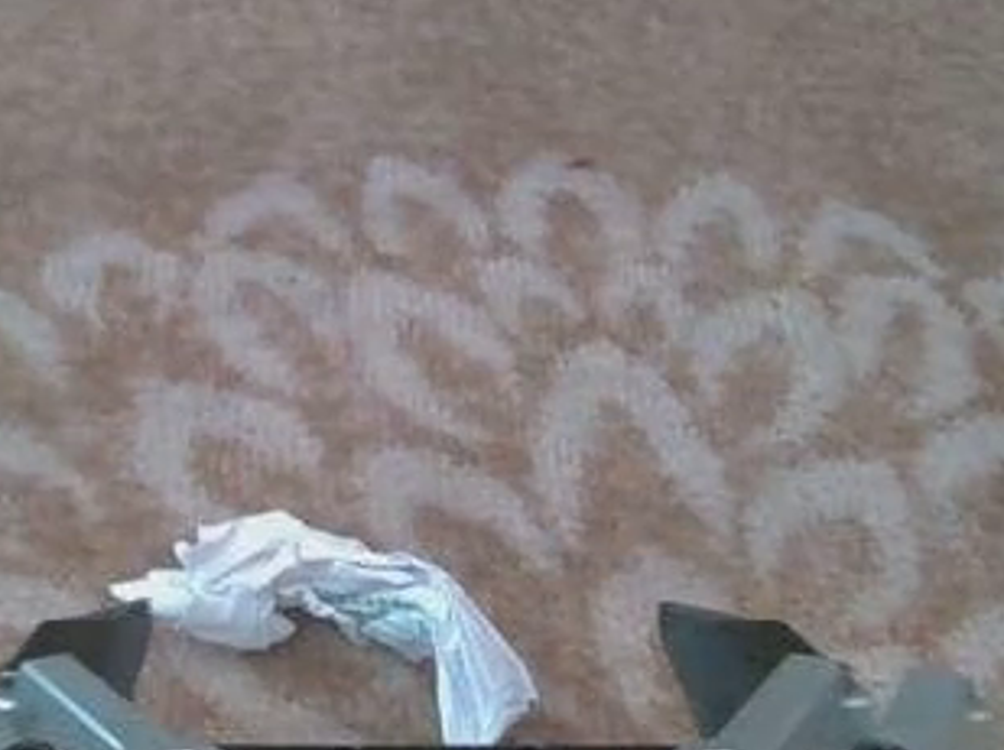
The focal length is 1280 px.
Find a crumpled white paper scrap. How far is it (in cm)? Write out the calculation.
Pixel: (313, 595)
Edge pixels: (178, 544), (538, 693)
Span in pixels = sqrt((538 - 178)**2 + (693 - 544)**2) = 390 px
Real span ~ 7.3 cm
Distance = focal length * real span / span in pixels = 1280 * 7.3 / 390 = 24.0 cm
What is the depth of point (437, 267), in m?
0.337
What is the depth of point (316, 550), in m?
0.244
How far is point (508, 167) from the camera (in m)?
0.378
